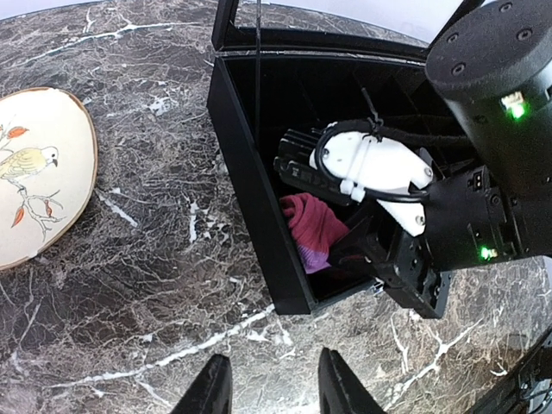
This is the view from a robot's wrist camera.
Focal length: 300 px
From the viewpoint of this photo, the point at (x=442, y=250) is 0.143 m away.
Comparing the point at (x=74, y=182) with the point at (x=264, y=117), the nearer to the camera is the point at (x=74, y=182).
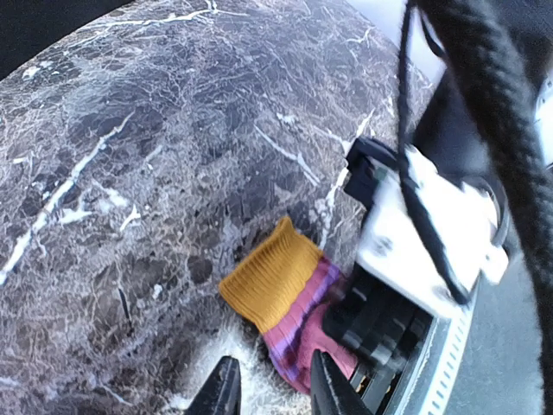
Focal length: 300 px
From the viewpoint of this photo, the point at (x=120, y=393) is 0.120 m away.
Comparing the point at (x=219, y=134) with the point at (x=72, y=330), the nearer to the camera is the point at (x=72, y=330).
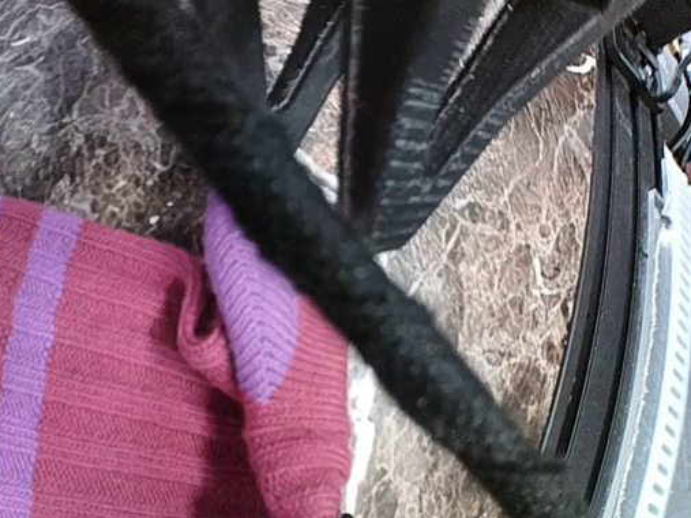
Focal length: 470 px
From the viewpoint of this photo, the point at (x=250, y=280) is 0.091 m away.
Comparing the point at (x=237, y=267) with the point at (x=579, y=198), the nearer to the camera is the point at (x=237, y=267).
